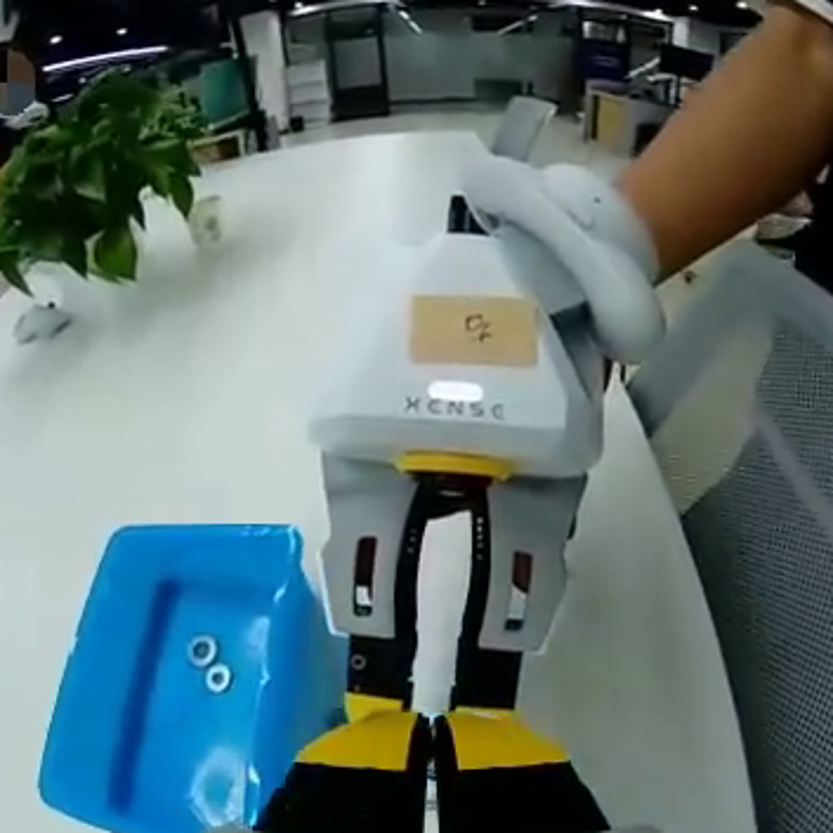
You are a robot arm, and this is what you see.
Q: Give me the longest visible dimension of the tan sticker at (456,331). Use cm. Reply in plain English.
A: 2.4 cm or so.
